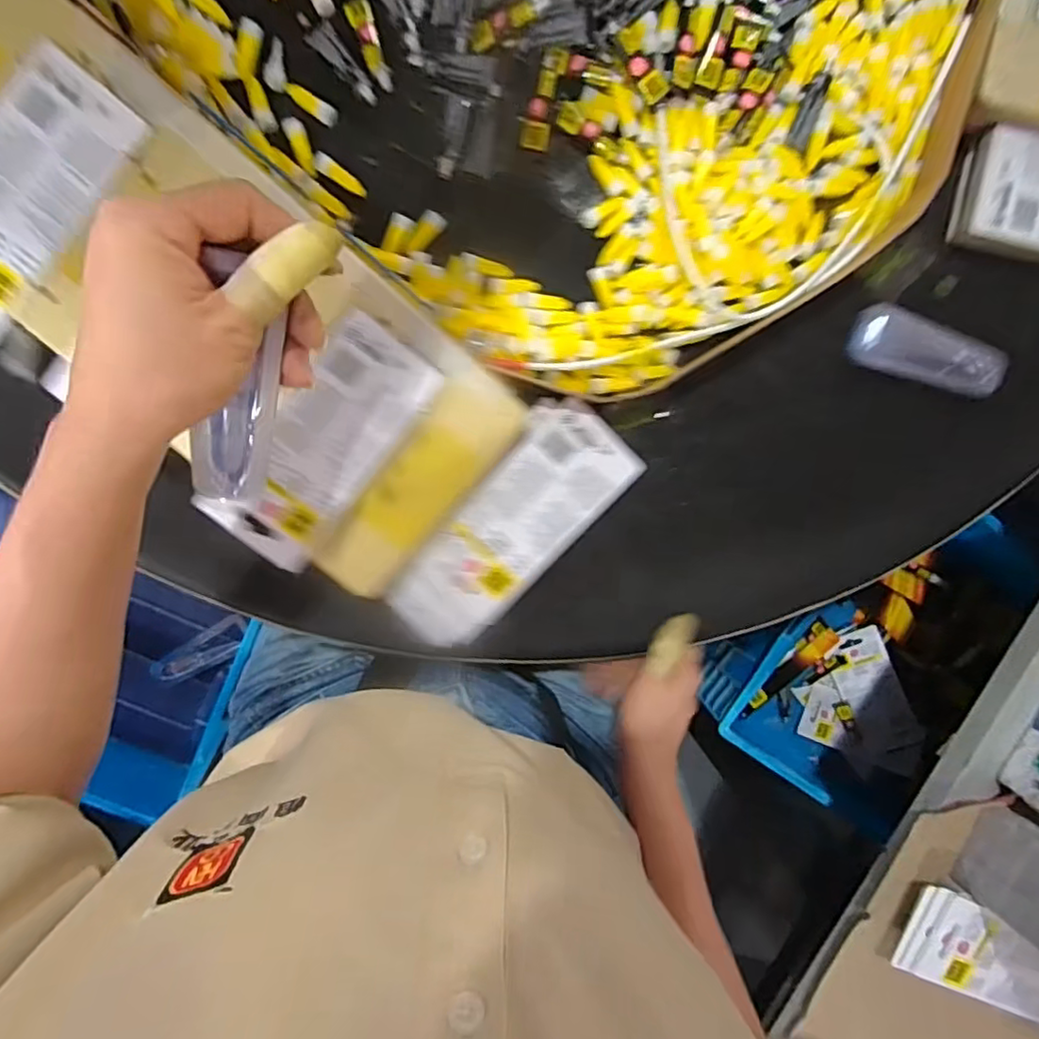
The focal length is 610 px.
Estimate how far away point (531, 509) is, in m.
0.412
